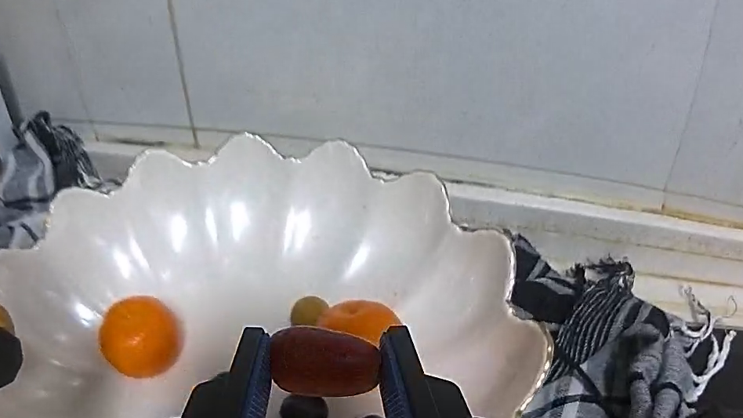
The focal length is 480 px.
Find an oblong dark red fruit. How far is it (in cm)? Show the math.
Position in the image: (310, 362)
Edges: (325, 329), (325, 396)
Size in the image = 396 - 329 = 67 px
True size ≈ 1.7 cm
Depth = focal length × true size / size in the image = 480 × 1.7 / 67 = 12.2 cm
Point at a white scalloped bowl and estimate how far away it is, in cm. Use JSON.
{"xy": [237, 234], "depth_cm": 30.2}
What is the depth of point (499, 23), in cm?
24.1
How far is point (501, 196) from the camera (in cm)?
29.9
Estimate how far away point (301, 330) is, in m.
0.125
